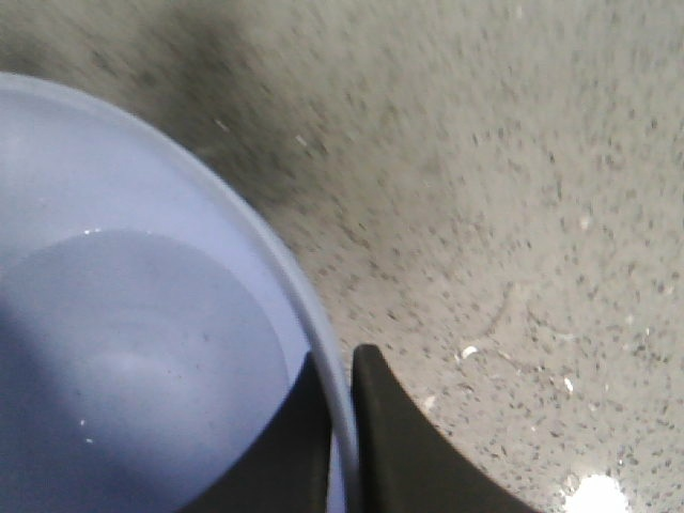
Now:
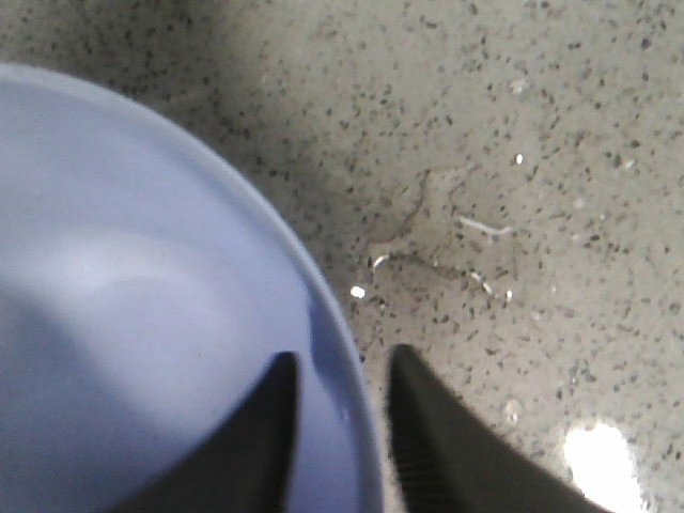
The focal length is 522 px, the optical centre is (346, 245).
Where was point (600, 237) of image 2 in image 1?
[645, 348]
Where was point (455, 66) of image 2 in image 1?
[535, 202]
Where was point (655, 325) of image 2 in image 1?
out of view
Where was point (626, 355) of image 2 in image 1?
[663, 444]
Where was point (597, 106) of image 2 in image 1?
[647, 243]
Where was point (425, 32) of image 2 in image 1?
[512, 173]
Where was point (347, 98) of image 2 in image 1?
[447, 220]
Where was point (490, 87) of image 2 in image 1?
[562, 220]
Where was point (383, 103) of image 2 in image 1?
[475, 226]
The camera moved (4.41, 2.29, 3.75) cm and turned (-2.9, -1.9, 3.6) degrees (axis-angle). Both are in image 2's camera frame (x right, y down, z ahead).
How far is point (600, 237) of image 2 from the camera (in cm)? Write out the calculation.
In image 1: (645, 348)
Lens distortion: small
Corrected for the turn = (645, 348) rotated by (2.9, 1.9, -3.6) degrees = (671, 303)
Shift in x = 671 − 600 = 71 px
Pixels from centre = 671 − 346 = 325 px
Depth = (focal length × move right − pixels from centre × move ahead) ÷ shift = (522 × 4.41 − 325 × 3.75) ÷ 71 = (2302.02 − 1218.75) ÷ 71 = 1083.27 ÷ 71 = 15.3 cm
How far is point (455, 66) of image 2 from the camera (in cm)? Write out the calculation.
In image 1: (535, 202)
Lens distortion: small
Corrected for the turn = (535, 202) rotated by (2.9, 1.9, -3.6) degrees = (552, 162)
Shift in x = 552 − 455 = 97 px
Pixels from centre = 552 − 346 = 206 px
Depth = (focal length × move right − pixels from centre × move ahead) ÷ shift = (522 × 4.41 − 206 × 3.75) ÷ 97 = (2302.02 − 772.5) ÷ 97 = 1529.52 ÷ 97 = 15.8 cm
